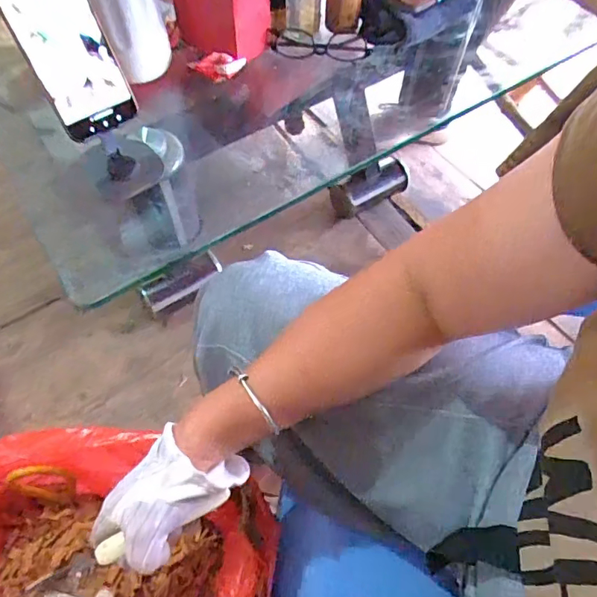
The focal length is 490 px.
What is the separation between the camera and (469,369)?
43.5 centimetres

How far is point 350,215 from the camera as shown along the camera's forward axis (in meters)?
1.090

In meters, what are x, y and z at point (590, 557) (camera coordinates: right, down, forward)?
(0.142, 0.126, 0.238)

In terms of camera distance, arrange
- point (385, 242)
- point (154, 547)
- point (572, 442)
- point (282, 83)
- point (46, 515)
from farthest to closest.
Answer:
1. point (385, 242)
2. point (282, 83)
3. point (46, 515)
4. point (154, 547)
5. point (572, 442)

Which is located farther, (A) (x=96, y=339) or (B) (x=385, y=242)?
(B) (x=385, y=242)

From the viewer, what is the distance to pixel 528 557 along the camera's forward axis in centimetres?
30.9

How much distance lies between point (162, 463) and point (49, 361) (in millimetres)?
702

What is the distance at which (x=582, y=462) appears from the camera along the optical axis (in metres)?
0.252

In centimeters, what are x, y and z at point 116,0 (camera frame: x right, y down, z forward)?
(-19.6, -32.0, 53.2)

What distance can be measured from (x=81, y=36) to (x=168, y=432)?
36.4 centimetres

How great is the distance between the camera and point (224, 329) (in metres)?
0.454

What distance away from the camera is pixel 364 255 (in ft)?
3.637

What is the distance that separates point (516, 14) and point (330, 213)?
1.671ft

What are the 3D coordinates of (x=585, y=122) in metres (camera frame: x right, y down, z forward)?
(0.148, -0.090, 0.258)

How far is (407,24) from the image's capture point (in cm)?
62.2

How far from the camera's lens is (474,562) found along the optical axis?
365 millimetres

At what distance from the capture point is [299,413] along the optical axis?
0.412 metres

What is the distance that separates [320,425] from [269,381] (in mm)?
97

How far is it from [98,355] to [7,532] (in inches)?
20.44

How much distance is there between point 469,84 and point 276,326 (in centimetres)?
94.2

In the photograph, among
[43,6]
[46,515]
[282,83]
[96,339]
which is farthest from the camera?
[96,339]

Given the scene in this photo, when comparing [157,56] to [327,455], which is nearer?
[327,455]

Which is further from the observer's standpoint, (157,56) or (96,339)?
(96,339)
